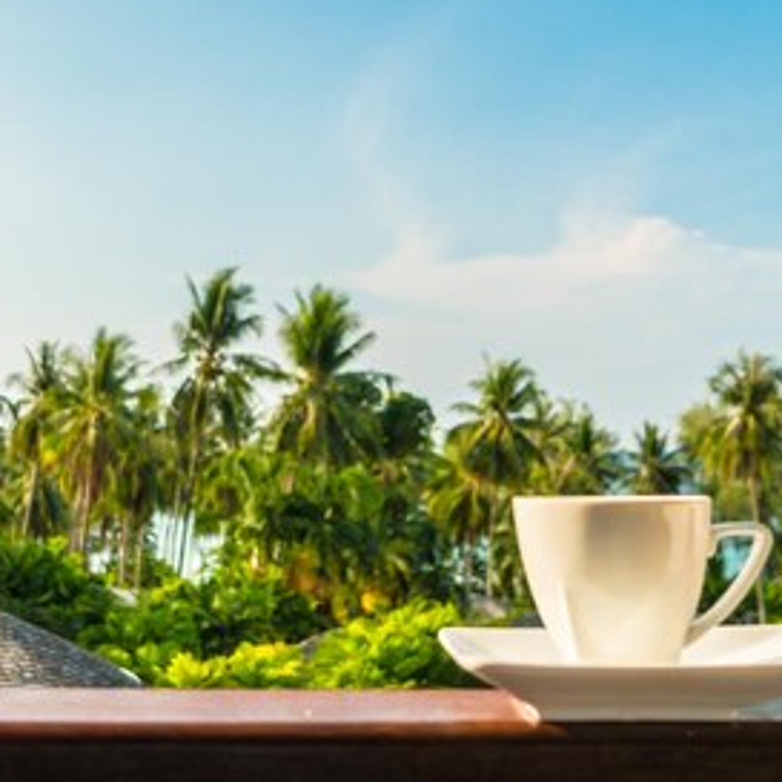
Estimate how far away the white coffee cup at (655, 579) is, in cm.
97.0
